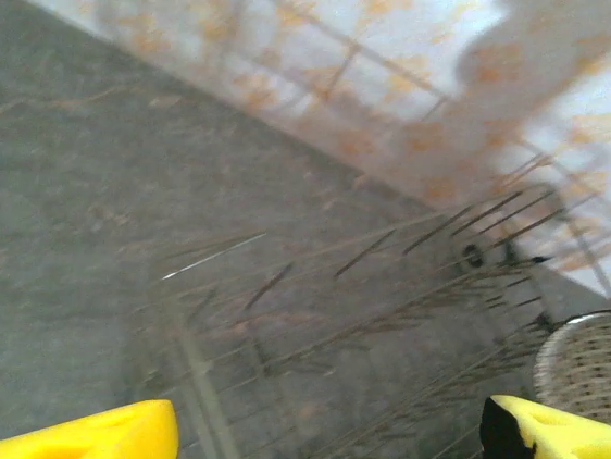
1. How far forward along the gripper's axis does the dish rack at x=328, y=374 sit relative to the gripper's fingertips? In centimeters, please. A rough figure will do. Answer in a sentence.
Moving straight along its axis, the tool tip reaches the level of the dish rack at x=328, y=374 after 30 cm.
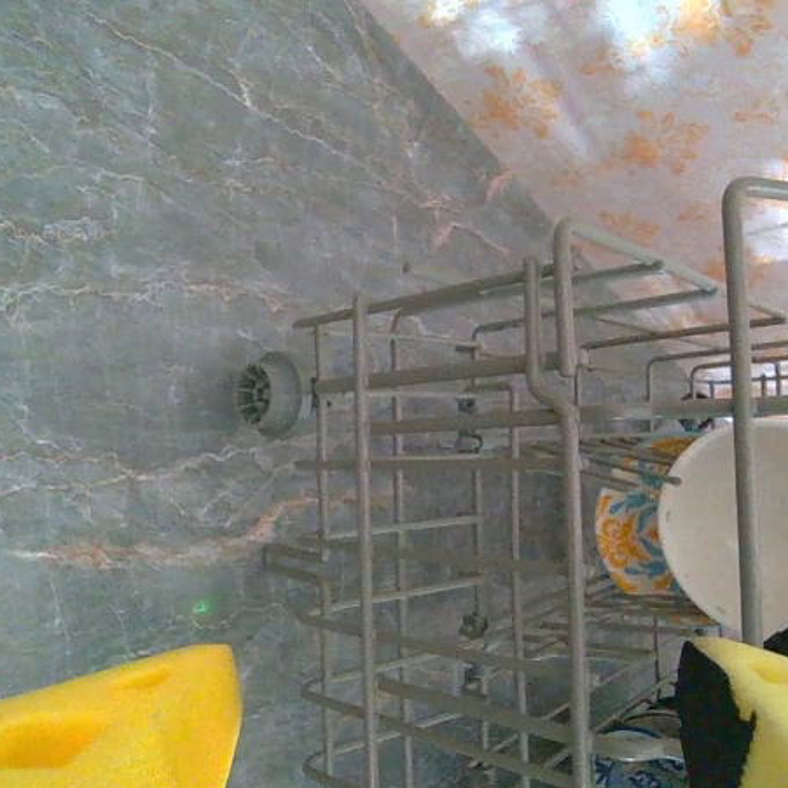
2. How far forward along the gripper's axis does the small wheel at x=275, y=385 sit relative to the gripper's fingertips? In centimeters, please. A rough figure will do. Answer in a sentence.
Moving straight along its axis, the tool tip reaches the level of the small wheel at x=275, y=385 after 18 cm.
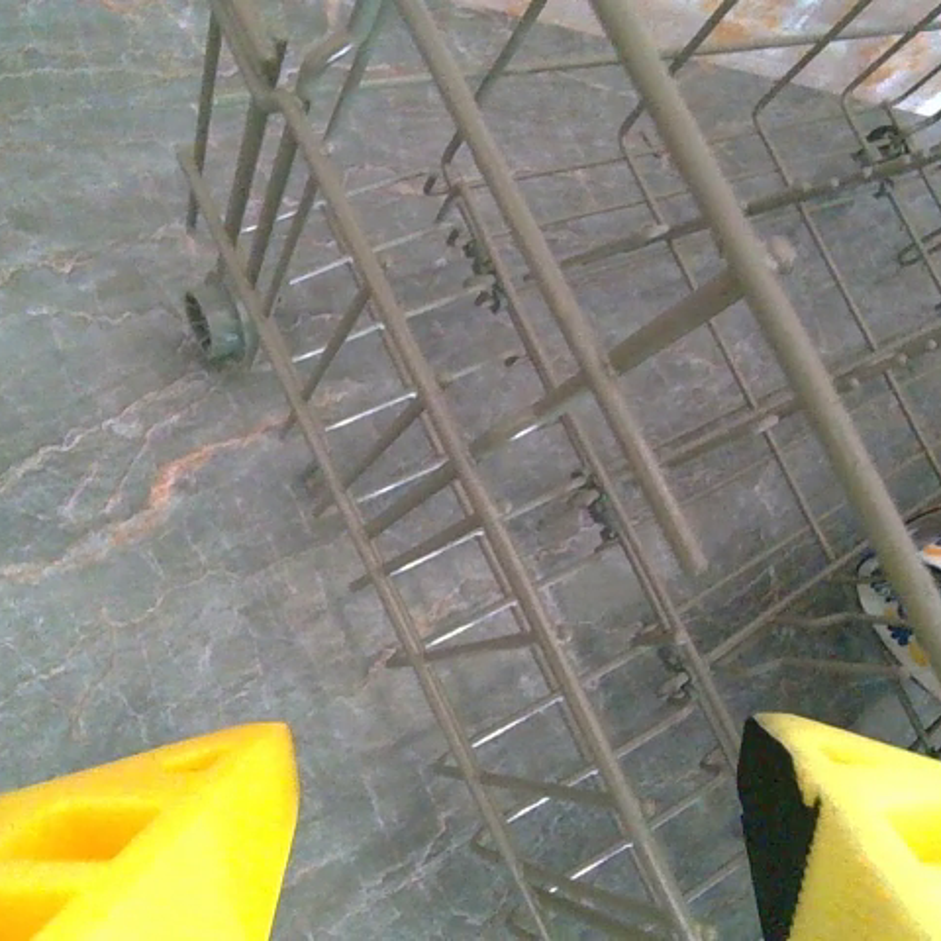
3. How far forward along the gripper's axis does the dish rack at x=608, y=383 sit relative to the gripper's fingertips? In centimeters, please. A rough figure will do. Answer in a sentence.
Moving straight along its axis, the tool tip reaches the level of the dish rack at x=608, y=383 after 6 cm.
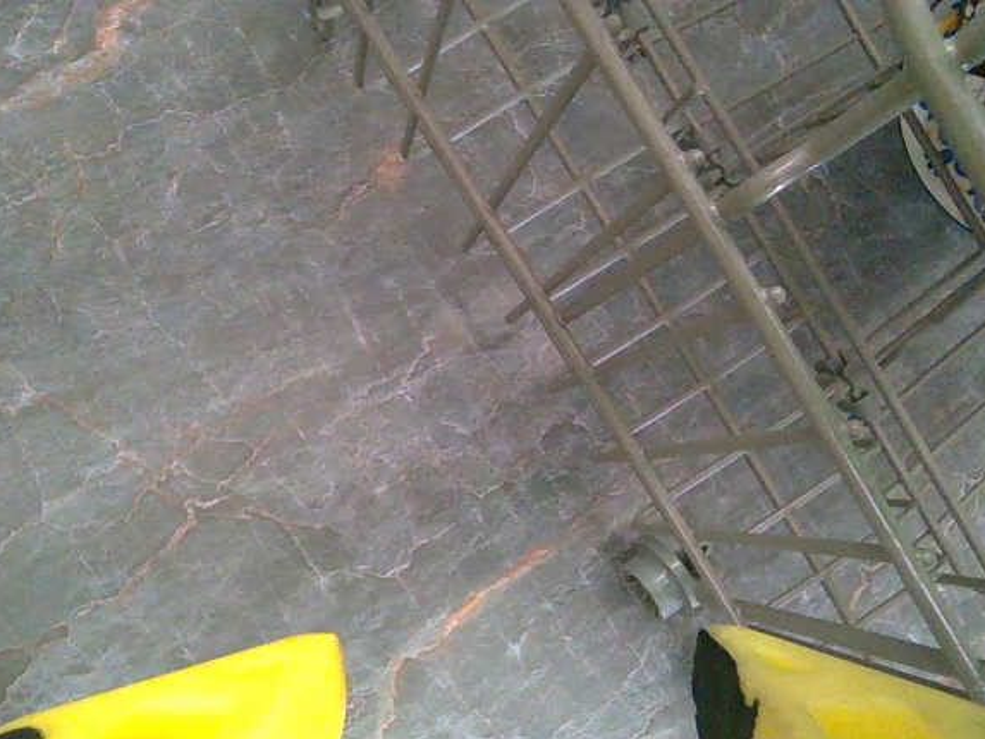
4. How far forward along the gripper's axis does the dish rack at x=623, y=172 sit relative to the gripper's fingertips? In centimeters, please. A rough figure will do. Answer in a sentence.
Moving straight along its axis, the tool tip reaches the level of the dish rack at x=623, y=172 after 25 cm.
